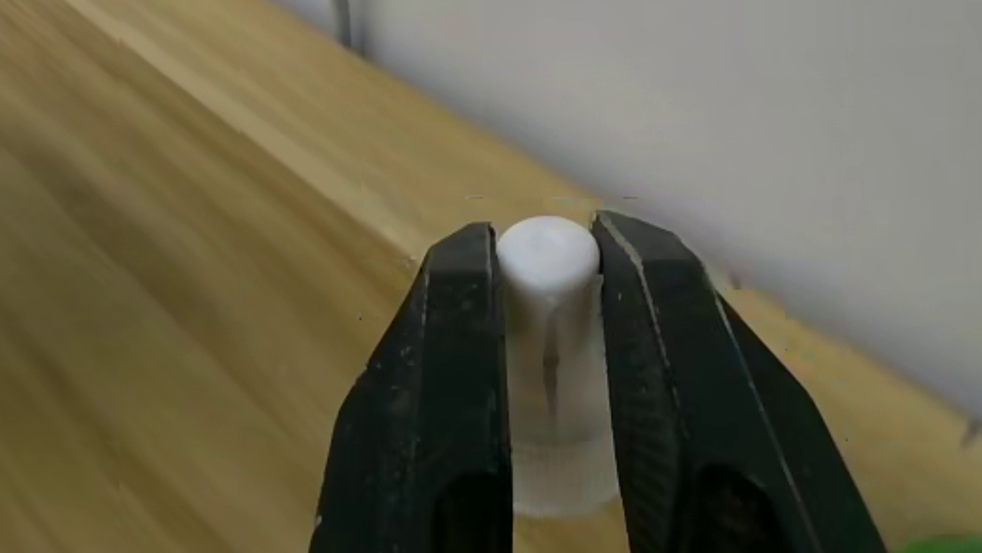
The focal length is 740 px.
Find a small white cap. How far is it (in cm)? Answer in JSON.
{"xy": [551, 283], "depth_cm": 8.9}
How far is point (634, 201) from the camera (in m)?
0.257
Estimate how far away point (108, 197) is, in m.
0.254
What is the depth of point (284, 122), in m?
0.276
